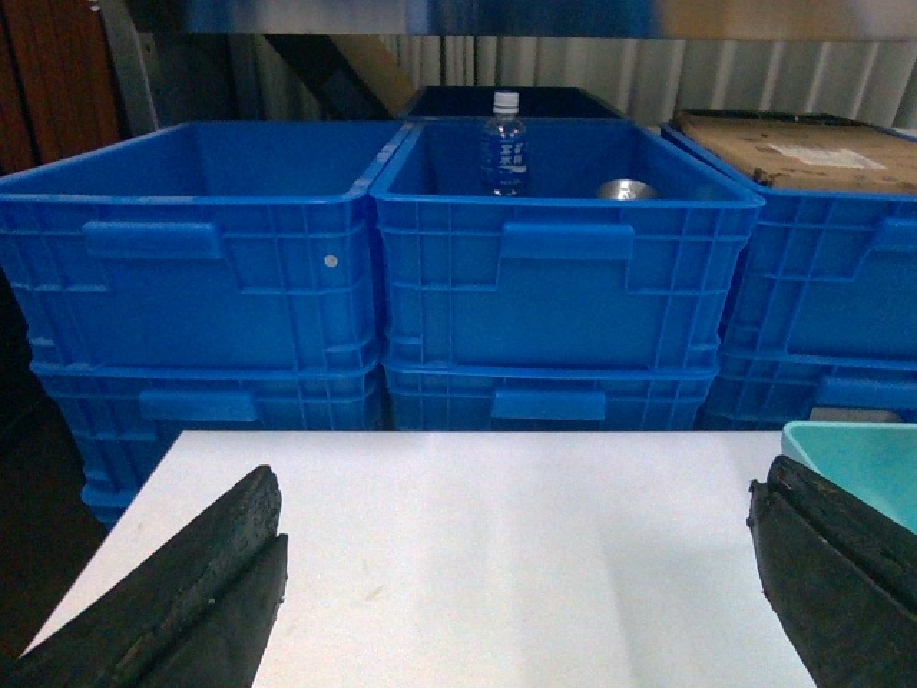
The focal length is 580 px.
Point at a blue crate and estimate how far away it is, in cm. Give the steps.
Pixel: (559, 278)
Endpoints: (384, 245), (744, 245)
Span in the image = 744 - 384 = 360 px
Physical span ≈ 29.7 cm
Distance = focal length × physical span / span in the image = 580 × 29.7 / 360 = 47.9 cm
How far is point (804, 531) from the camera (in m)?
0.085
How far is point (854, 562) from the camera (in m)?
0.077
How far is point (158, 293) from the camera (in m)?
0.473
